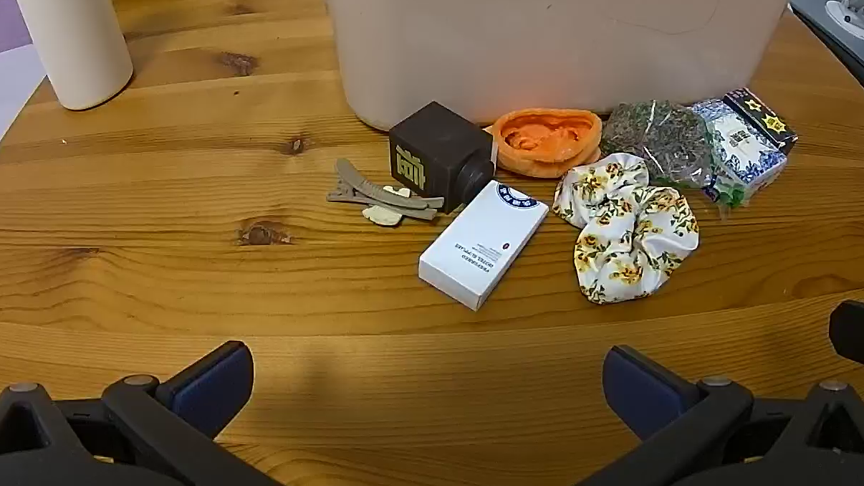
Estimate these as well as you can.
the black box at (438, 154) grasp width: 5.1cm.
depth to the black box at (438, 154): 24.1cm.
